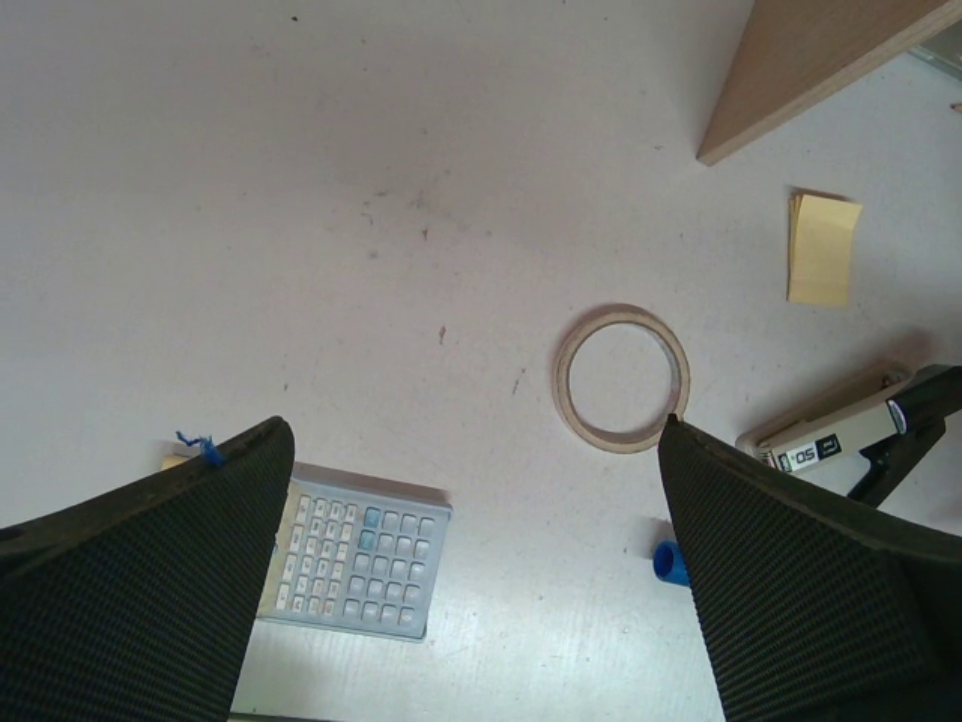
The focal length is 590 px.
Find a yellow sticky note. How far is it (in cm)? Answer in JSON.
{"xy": [822, 221], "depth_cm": 41.9}
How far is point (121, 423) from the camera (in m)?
0.32
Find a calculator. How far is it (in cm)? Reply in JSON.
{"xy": [355, 560], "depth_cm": 33.5}
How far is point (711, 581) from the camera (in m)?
0.12
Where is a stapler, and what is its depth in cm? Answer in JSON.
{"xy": [887, 414], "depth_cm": 37.5}
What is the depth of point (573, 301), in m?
0.38
